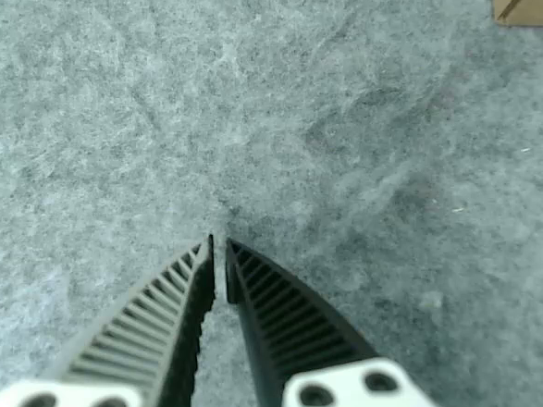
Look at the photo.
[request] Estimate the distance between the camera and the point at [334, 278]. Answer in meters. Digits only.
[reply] 0.151
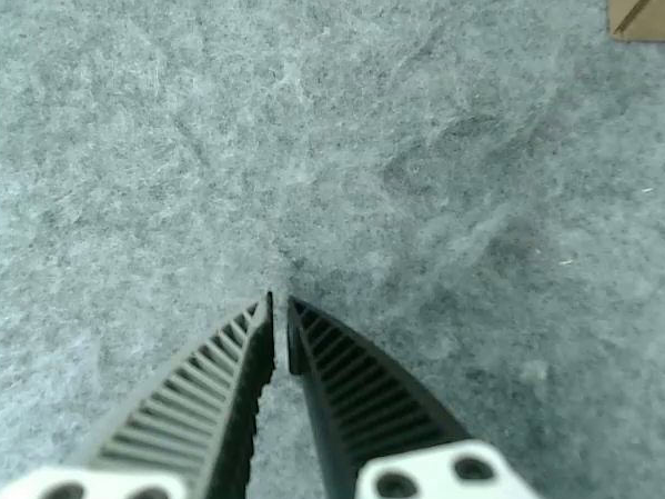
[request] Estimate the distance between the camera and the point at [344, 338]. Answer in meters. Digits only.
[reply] 0.114
